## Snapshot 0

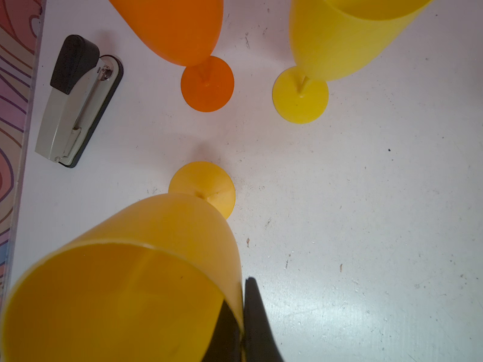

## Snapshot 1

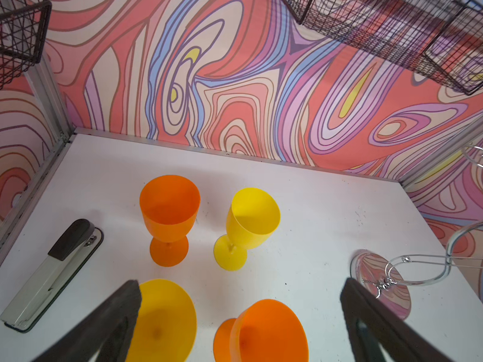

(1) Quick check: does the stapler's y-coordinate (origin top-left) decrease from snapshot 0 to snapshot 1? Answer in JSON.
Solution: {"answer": "no"}
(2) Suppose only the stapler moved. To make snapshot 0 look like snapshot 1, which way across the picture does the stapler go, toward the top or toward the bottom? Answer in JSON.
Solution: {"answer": "toward the bottom"}
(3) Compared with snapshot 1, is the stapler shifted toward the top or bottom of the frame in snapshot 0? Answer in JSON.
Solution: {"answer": "top"}
